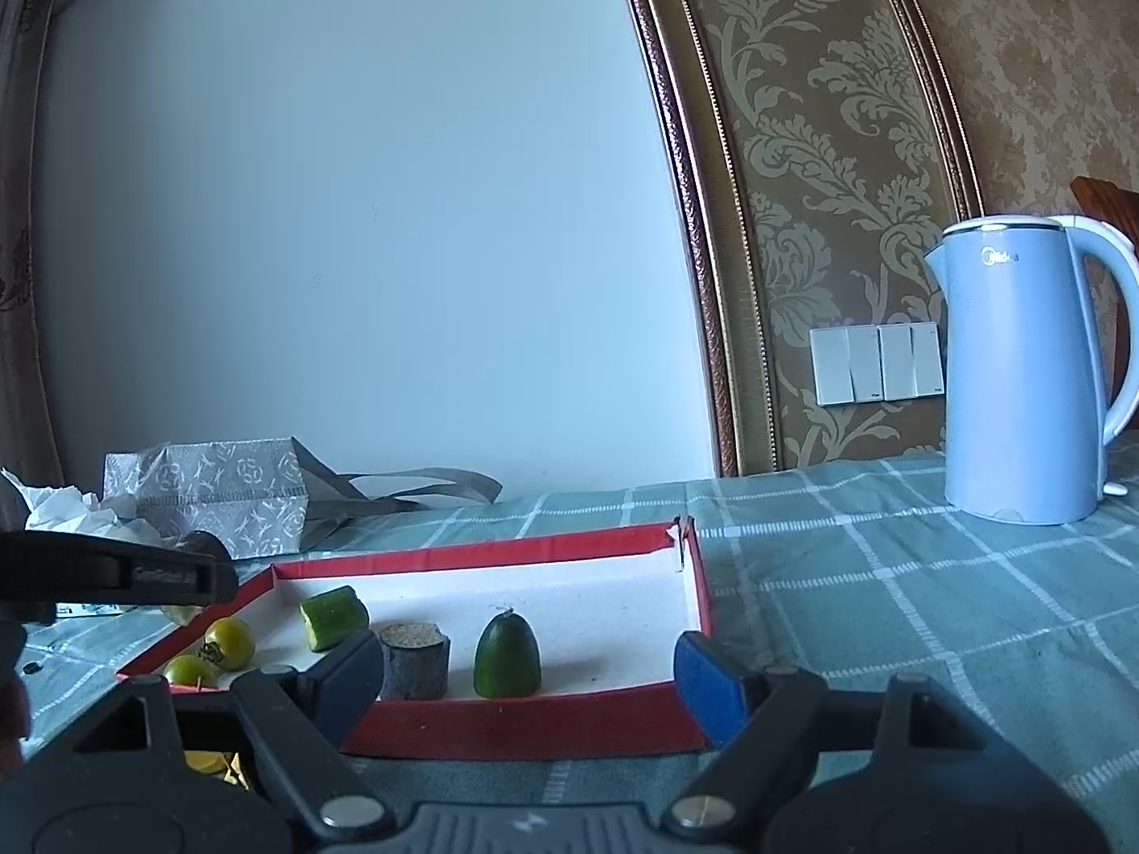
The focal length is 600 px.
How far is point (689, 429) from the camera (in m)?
0.75
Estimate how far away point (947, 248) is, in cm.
36.3
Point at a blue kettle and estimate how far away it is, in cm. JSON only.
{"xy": [1034, 423], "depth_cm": 31.9}
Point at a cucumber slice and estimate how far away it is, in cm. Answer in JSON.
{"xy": [332, 615], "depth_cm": 34.2}
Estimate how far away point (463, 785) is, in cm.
21.9
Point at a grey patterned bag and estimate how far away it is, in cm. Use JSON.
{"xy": [261, 495], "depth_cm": 56.7}
